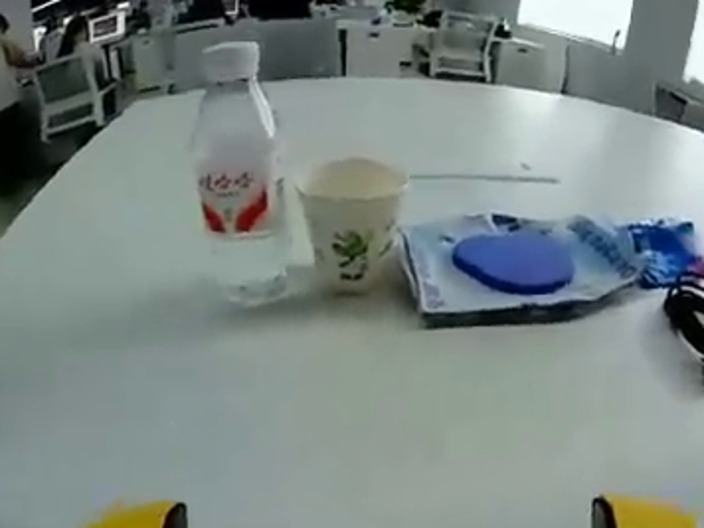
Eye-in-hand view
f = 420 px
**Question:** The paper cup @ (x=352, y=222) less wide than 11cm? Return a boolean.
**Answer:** true

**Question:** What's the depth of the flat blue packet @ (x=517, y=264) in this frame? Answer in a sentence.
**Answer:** That's 32.4cm.

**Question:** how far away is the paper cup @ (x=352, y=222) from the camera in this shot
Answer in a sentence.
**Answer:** It's about 25.4cm away.

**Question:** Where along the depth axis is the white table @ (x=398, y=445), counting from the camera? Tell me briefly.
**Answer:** Close to 21.7cm.

